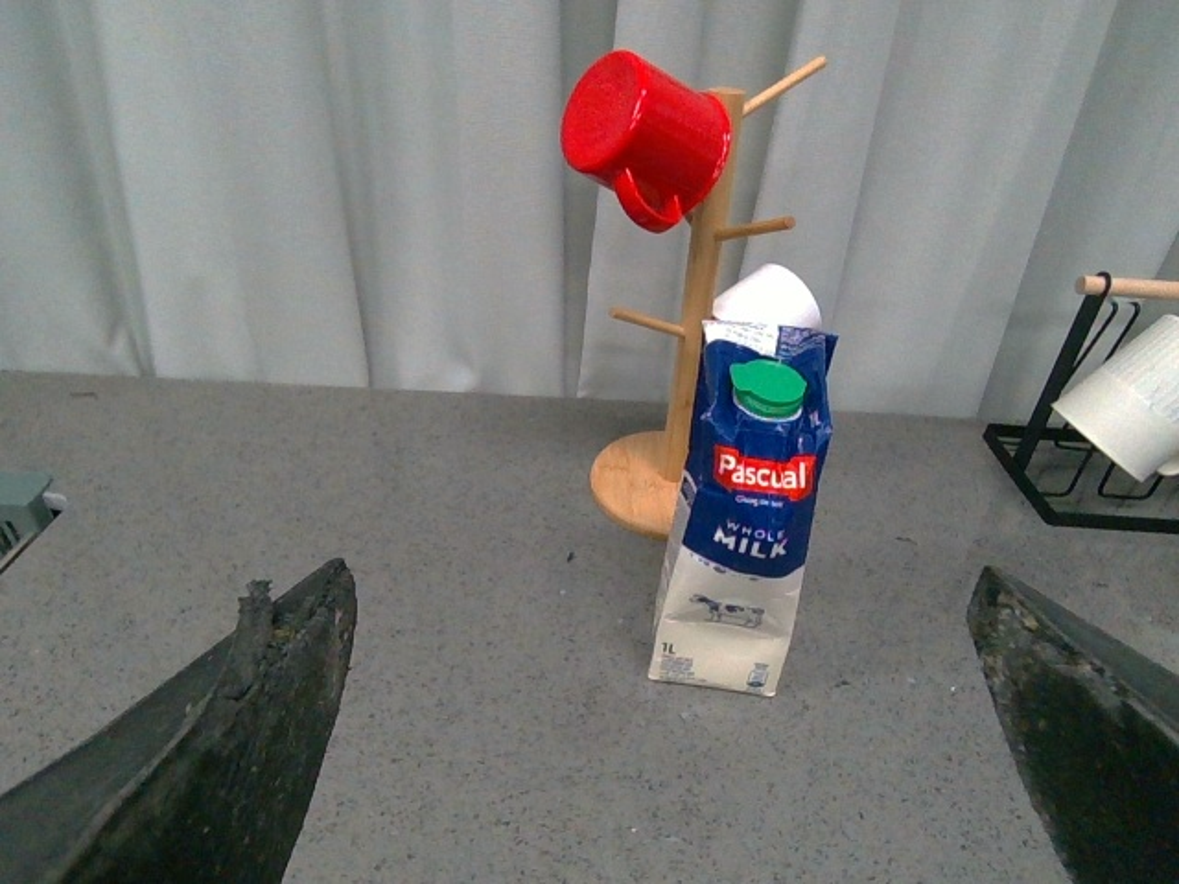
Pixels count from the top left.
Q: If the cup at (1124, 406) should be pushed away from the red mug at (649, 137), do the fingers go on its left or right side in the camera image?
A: Left.
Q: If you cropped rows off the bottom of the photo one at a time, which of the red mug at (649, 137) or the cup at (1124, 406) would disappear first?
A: The cup.
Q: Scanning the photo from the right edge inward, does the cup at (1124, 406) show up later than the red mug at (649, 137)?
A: No.
